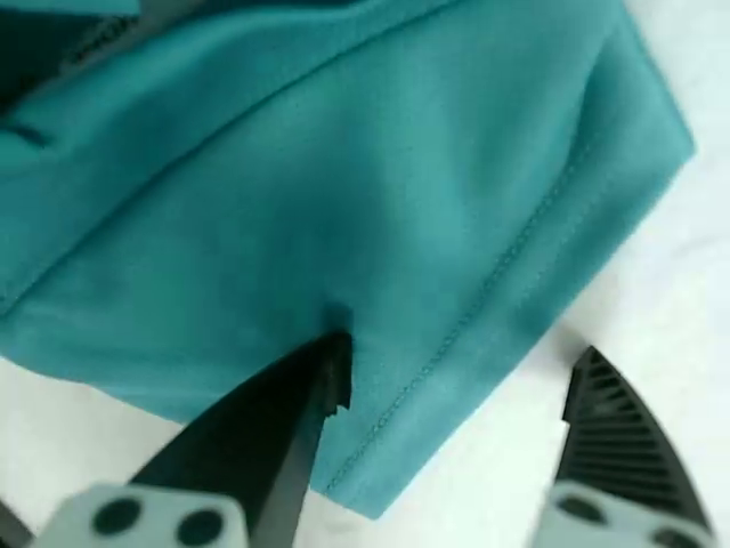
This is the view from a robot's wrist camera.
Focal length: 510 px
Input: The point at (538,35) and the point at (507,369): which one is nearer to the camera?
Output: the point at (538,35)
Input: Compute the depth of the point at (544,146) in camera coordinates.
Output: 4.6in
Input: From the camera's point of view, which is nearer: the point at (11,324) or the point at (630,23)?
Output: the point at (630,23)
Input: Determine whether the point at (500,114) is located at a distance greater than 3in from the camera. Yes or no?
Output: yes
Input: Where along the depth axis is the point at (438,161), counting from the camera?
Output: 4.6in
